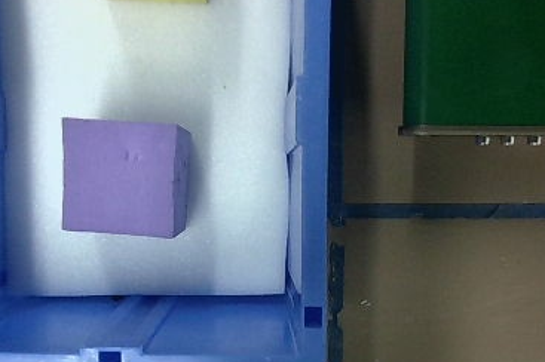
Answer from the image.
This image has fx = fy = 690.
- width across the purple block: 6.5 cm
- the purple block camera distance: 36.0 cm
